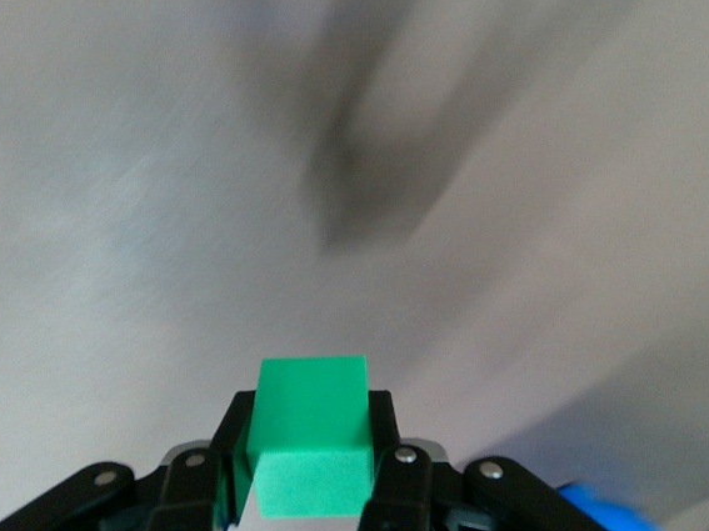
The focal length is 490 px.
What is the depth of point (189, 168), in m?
0.19
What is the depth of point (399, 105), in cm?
17.7
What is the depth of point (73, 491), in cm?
10.3
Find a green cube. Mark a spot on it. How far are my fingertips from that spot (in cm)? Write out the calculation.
Where the fingertips would meet: pixel (312, 415), depth ~ 16.4 cm
Green cube: pixel (309, 444), depth ~ 13.5 cm
Forward = object depth - fingertip depth = 13.5 - 16.4 = -2.9 cm
Right of the fingertips ~ 0.1 cm
Down from the fingertips ~ -0.2 cm
Straight-line distance = sqrt(forward**2 + right**2 + down**2) = sqrt((-2.9)**2 + 0.1**2 + (-0.2)**2) = 2.9 cm
